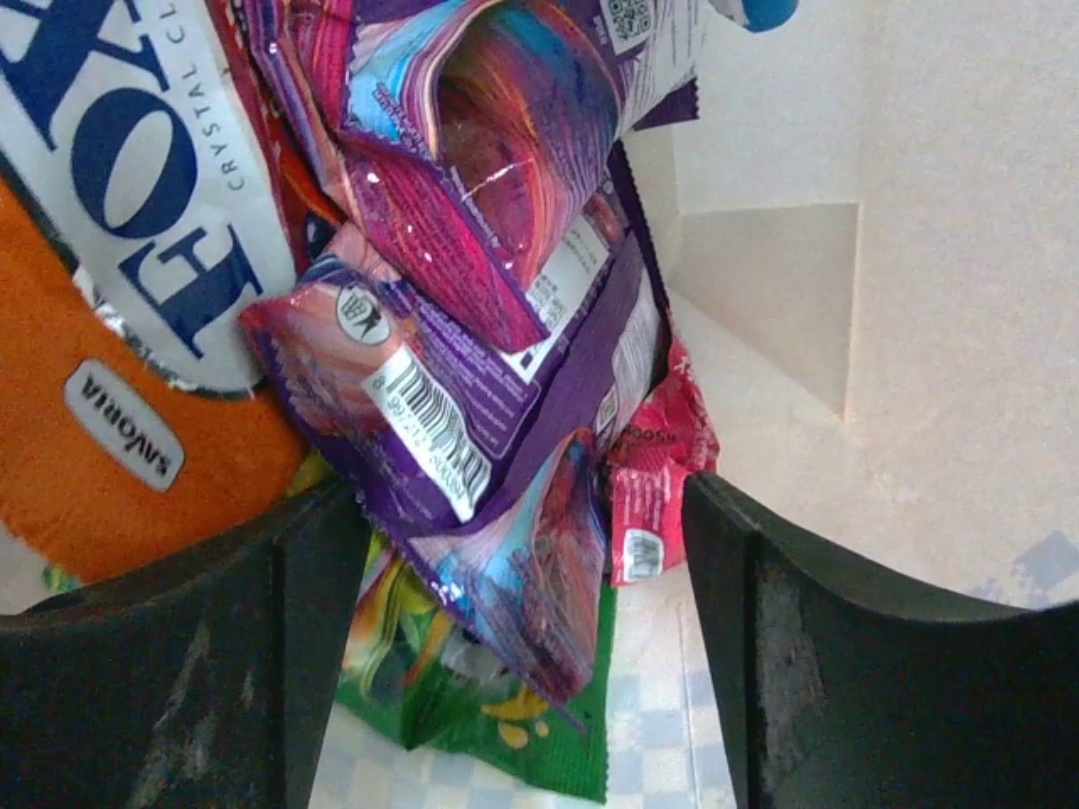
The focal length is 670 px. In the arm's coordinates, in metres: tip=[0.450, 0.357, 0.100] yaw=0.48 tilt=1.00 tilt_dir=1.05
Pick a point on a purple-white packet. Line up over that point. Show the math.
Purple-white packet: at (489, 405)
Spot straight below the gripper: (509, 463)
Error right in the image: about -0.001 m
Error up in the image: about 0.014 m
Image right, in the arm's axes = (cos(yaw), sin(yaw)) = (cos(0.48), sin(0.48)) = (0.887, 0.462)
Image up, in the arm's axes = (-sin(yaw), cos(yaw)) = (-0.462, 0.887)
Move = error right * image right + error up * image up = -0.001 * (0.887, 0.462) + 0.014 * (-0.462, 0.887) = (-0.007, 0.012) m
New position = tip + move = (0.450, 0.357) + (-0.007, 0.012) = (0.443, 0.369) m
Length of the move = sqrt((-0.007)^2 + 0.012^2) = 0.014 m
Lined up before moving (within 0.02 m)? 0.014 < 0.02, so yes
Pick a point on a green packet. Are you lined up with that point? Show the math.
Green packet: at (489, 717)
Spot straight below the gripper: (509, 463)
Error right in the image: about -0.008 m
Error up in the image: about -0.075 m
Image right, in the arm's axes = (cos(yaw), sin(yaw)) = (cos(0.48), sin(0.48)) = (0.887, 0.462)
Image up, in the arm's axes = (-sin(yaw), cos(yaw)) = (-0.462, 0.887)
Move = error right * image right + error up * image up = -0.008 * (0.887, 0.462) + (-0.075) * (-0.462, 0.887) = (0.028, -0.070) m
New position = tip + move = (0.450, 0.357) + (0.028, -0.070) = (0.478, 0.287) m
Length of the move = sqrt(0.028^2 + (-0.070)^2) = 0.075 m
Lined up (within 0.02 m)? 0.075 >= 0.02, so no
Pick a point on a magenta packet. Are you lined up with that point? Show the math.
Magenta packet: at (661, 472)
Spot straight below the gripper: (509, 463)
Error right in the image: about 0.056 m
Error up in the image: about -0.023 m
Image right, in the arm's axes = (cos(yaw), sin(yaw)) = (cos(0.48), sin(0.48)) = (0.887, 0.462)
Image up, in the arm's axes = (-sin(yaw), cos(yaw)) = (-0.462, 0.887)
Move = error right * image right + error up * image up = 0.056 * (0.887, 0.462) + (-0.023) * (-0.462, 0.887) = (0.060, 0.005) m
New position = tip + move = (0.450, 0.357) + (0.060, 0.005) = (0.510, 0.362) m
Length of the move = sqrt(0.060^2 + 0.005^2) = 0.060 m
Lined up (within 0.02 m)? 0.060 >= 0.02, so no
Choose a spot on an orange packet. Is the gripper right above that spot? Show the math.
Orange packet: at (135, 455)
Spot straight below the gripper: (509, 463)
Error right in the image: about -0.067 m
Error up in the image: about 0.023 m
Image right, in the arm's axes = (cos(yaw), sin(yaw)) = (cos(0.48), sin(0.48)) = (0.887, 0.462)
Image up, in the arm's axes = (-sin(yaw), cos(yaw)) = (-0.462, 0.887)
Move = error right * image right + error up * image up = -0.067 * (0.887, 0.462) + 0.023 * (-0.462, 0.887) = (-0.070, -0.011) m
New position = tip + move = (0.450, 0.357) + (-0.070, -0.011) = (0.380, 0.346) m
Length of the move = sqrt((-0.070)^2 + (-0.011)^2) = 0.071 m
Lined up (within 0.02 m)? 0.071 >= 0.02, so no
